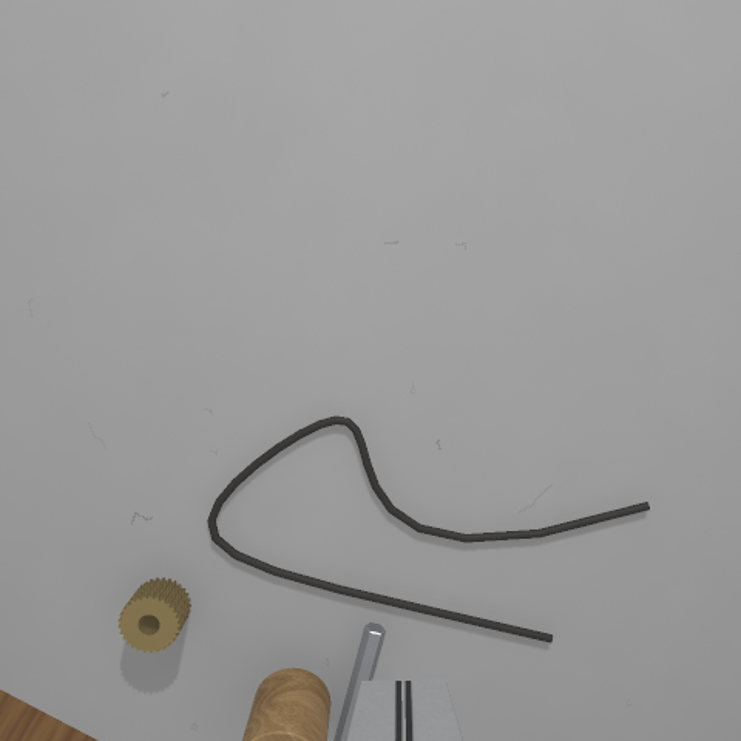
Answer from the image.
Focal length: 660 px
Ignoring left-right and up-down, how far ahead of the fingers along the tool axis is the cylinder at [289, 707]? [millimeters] About 123 mm.
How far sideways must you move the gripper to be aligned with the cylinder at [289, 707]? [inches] 2 in left to line up with the cylinder at [289, 707].
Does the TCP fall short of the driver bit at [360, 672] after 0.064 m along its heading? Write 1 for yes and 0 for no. 1
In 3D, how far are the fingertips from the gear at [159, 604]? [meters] The gear at [159, 604] is 0.17 m away.
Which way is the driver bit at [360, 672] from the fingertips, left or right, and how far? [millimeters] My estimate is 17 mm left.
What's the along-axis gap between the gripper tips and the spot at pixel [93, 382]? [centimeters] Approximately 15 cm.
